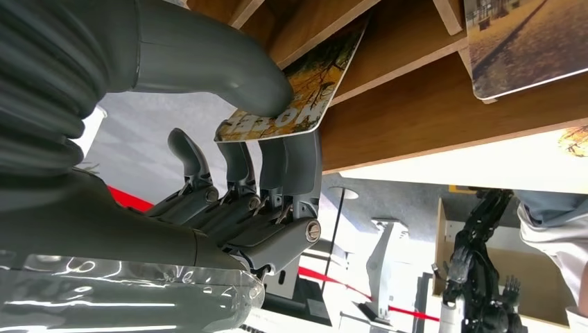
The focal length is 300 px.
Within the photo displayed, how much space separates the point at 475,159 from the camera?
0.37m

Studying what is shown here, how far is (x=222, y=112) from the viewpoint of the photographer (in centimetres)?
203.9

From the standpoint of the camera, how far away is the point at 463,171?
0.40 meters

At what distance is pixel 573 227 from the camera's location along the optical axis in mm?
645

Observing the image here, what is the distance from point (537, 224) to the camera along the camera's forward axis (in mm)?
725

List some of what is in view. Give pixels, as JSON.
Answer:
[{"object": "rack", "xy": [415, 118]}, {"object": "yellow-and-brown printed card", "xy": [326, 70]}]

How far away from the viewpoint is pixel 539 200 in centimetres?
68.9

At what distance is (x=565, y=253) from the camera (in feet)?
2.15
